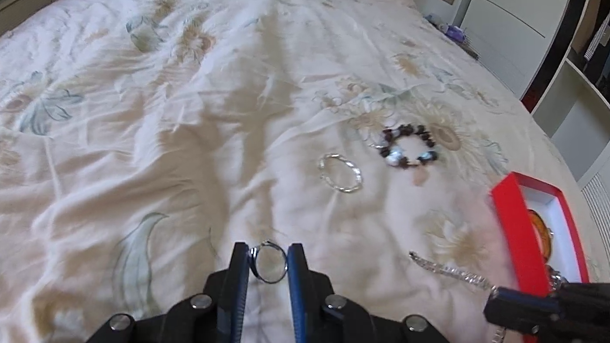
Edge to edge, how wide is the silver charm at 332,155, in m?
approx. 0.042 m
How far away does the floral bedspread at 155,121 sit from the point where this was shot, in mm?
approx. 197 mm
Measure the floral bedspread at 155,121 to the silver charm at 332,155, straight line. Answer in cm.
approx. 15.3 cm
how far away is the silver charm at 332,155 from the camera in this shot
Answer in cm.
approx. 23.2 cm
